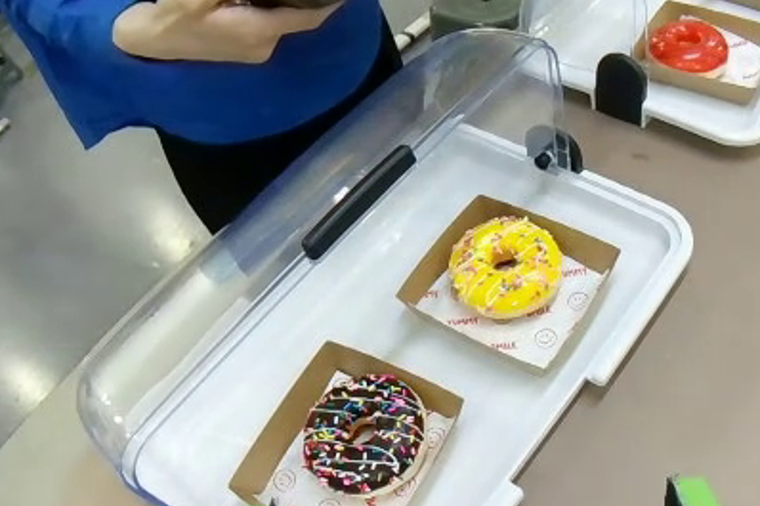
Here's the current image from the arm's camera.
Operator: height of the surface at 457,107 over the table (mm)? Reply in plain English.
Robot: Its height is 187 mm.
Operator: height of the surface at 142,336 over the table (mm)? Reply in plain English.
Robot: Its height is 179 mm.
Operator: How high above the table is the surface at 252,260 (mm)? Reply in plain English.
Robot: It's 189 mm up.
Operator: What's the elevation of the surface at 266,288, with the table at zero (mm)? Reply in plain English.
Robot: Its height is 186 mm.
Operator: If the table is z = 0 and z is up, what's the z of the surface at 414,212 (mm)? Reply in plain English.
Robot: Its height is 0 mm.
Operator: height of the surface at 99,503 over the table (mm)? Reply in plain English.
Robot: Its height is 0 mm.
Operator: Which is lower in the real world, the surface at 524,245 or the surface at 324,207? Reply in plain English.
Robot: It's the surface at 524,245.
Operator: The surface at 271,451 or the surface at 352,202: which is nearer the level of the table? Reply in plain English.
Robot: The surface at 271,451 is lower.
